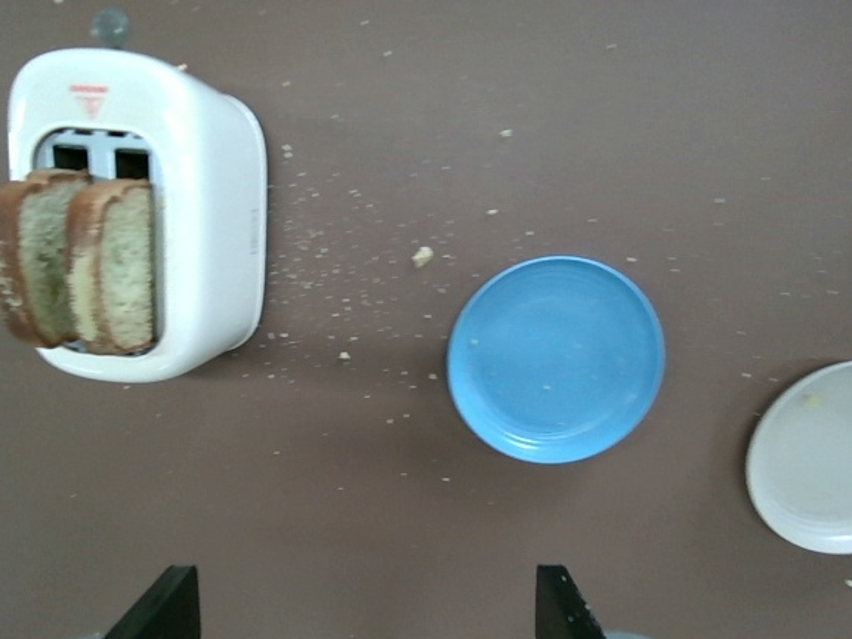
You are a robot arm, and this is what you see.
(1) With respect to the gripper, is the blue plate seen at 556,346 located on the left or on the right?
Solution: right
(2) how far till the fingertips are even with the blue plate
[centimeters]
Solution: 38.8 centimeters
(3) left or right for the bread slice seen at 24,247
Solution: left
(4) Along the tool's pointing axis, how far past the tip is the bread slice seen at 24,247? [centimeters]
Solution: 17.3 centimeters
